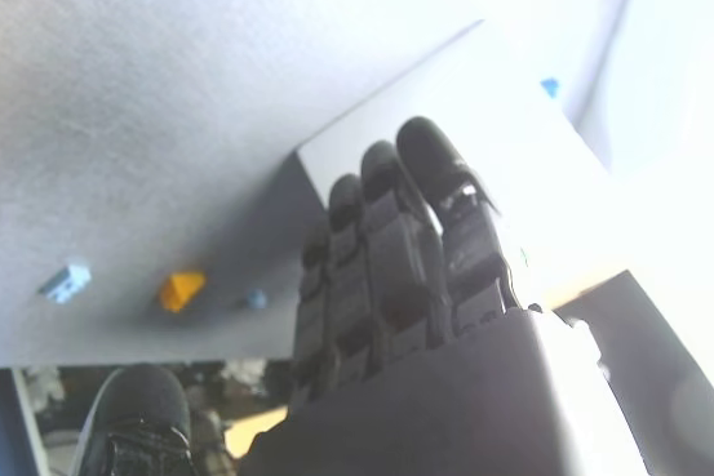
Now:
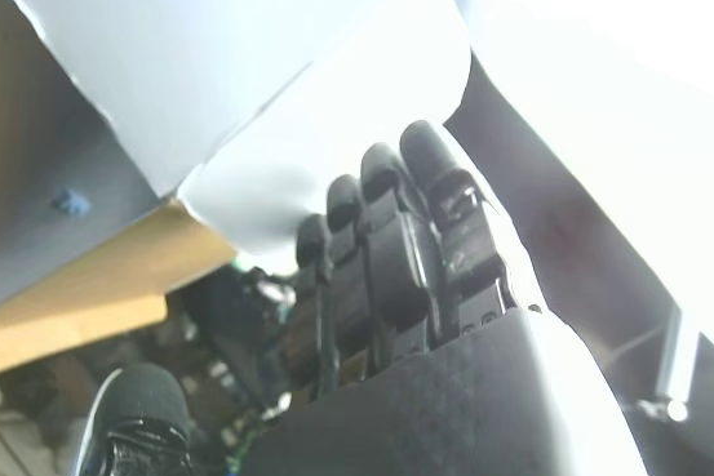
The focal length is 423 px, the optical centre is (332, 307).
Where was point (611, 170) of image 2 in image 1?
out of view
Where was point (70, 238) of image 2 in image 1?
[239, 320]
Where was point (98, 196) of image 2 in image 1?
[275, 297]
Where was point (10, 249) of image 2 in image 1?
[200, 325]
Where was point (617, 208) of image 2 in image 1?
out of view
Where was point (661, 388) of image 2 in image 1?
out of view
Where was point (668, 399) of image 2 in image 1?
out of view
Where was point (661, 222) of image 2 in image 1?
out of view
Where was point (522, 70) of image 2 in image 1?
[651, 259]
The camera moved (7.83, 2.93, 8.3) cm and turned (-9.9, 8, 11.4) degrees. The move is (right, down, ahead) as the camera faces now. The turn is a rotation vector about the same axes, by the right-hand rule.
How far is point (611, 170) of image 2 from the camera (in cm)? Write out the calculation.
Same point in image 1: out of view, so can't triangulate
Estimated depth ≈ 40.0 cm
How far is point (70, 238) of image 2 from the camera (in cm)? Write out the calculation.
Same point in image 1: (239, 320)
Lens distortion: small
Without the rotation = (239, 320) rotated by (9.9, -8, -11.4) degrees = (171, 271)
Parallax in x = 171 − 70 = 101 px
Pixels from centre = 171 − 332 = -161 px
Depth = (focal length × move right − pixels from centre × move ahead) / parallax = (423 × 7.83 − (-161) × 8.3) / 101 = (3312.09 − (-1336.3)) / 101 = 4648.39 / 101 = 46.0 cm
